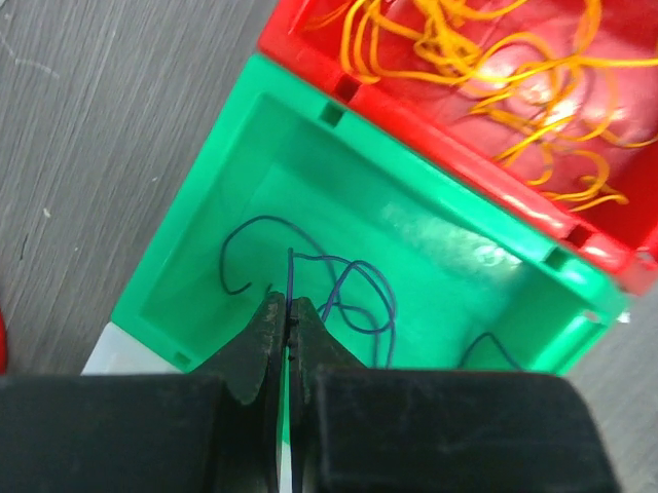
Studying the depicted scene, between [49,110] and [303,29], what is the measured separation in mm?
179

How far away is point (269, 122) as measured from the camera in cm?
17.6

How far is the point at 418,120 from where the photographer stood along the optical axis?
0.148 metres

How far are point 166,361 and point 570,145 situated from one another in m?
0.204

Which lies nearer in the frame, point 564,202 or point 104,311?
point 564,202

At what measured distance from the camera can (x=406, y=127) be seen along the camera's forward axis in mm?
148

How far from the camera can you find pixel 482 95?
0.692ft

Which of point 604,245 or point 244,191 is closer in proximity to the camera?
point 604,245

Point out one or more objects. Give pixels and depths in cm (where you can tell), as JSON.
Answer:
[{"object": "thin dark purple cable", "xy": [354, 263]}, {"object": "green bin", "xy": [196, 221], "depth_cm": 17.1}]

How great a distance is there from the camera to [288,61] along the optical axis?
0.485 ft

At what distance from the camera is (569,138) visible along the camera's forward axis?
21.3cm

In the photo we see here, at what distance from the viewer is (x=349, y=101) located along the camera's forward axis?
0.489 ft

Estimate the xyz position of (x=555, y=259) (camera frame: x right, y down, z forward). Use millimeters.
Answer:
(74, 4, 152)

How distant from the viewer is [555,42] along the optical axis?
206 millimetres

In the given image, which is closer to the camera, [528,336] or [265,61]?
[265,61]

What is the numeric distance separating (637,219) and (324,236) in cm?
13.6

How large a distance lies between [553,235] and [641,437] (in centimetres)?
16.3

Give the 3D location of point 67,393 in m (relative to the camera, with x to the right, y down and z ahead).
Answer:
(-0.020, 0.011, 0.032)
